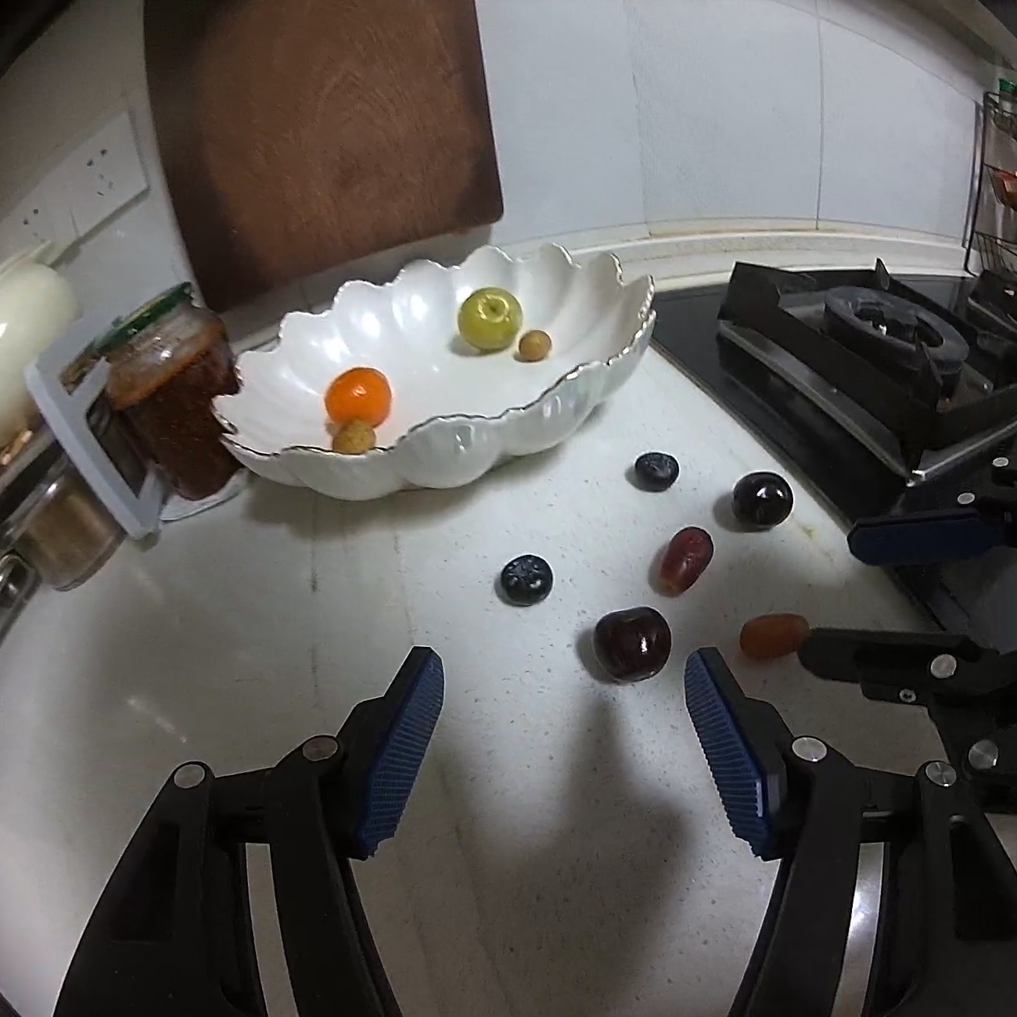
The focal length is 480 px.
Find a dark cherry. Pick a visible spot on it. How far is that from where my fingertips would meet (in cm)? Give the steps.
Where the fingertips would meet: at (562, 656), depth ≈ 13.1 cm
Dark cherry: at (634, 642), depth ≈ 16.3 cm
Ahead = object depth - fingertip depth = 16.3 - 13.1 = 3.2 cm
Right of the fingertips ≈ 2.5 cm
Down from the fingertips ≈ 0.4 cm
Straight-line distance = √(ahead² + right² + down²) = √(3.2² + 2.5² + 0.4²) = 4.1 cm
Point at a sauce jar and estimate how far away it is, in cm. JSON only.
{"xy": [169, 391], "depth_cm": 21.8}
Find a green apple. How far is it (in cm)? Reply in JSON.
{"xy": [489, 316], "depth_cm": 31.3}
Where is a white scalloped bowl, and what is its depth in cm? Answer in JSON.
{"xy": [443, 462], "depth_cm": 19.7}
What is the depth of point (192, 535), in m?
0.260
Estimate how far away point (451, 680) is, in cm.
18.1
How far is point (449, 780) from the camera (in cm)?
15.4
